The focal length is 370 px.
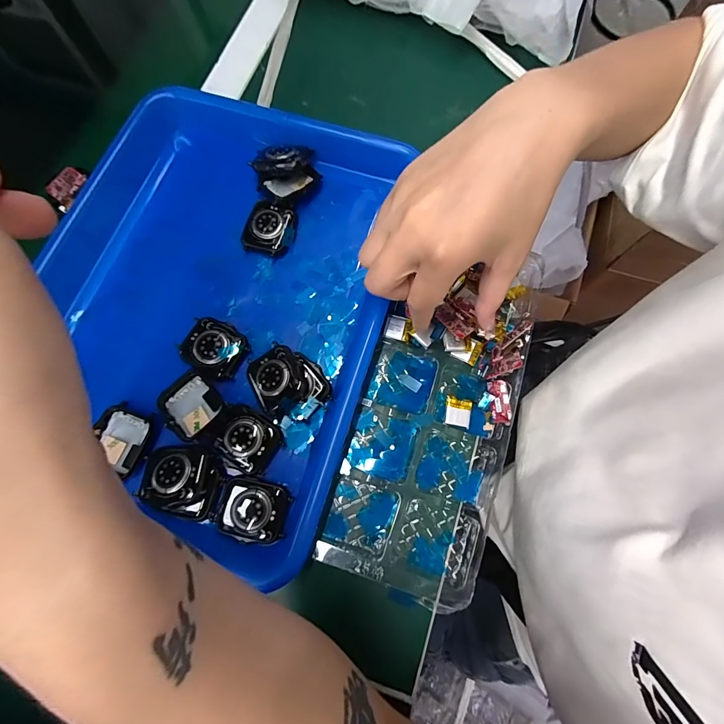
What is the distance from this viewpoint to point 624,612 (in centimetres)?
16.2

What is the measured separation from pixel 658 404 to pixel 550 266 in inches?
24.31

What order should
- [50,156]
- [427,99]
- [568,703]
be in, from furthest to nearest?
[50,156] > [427,99] > [568,703]

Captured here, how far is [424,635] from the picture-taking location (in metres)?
0.24

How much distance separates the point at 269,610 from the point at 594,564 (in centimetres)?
15.8

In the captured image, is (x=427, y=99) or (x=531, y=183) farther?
(x=427, y=99)

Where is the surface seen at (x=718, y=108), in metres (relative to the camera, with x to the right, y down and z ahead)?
(0.204, -0.145, 0.206)

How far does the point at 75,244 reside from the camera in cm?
28.1

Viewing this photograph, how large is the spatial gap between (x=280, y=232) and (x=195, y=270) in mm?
72

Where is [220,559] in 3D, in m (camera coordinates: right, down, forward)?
(-0.084, 0.117, 0.222)

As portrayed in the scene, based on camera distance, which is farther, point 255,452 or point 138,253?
point 138,253

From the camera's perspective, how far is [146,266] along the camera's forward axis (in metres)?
0.29

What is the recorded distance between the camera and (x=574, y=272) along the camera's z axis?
740 mm

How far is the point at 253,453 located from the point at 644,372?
25.1 cm

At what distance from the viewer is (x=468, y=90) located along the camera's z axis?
14.49 inches

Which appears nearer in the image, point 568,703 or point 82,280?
point 568,703

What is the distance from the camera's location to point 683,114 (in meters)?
0.24

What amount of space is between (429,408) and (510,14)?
37.1 cm

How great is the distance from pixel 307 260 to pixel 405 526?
0.689ft

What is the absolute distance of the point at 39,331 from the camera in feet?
0.26

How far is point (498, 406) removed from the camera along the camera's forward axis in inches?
10.52

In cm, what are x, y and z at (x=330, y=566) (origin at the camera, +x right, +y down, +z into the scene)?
(-2.0, 13.1, 24.0)

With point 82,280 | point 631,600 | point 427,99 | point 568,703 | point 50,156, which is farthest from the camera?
point 50,156
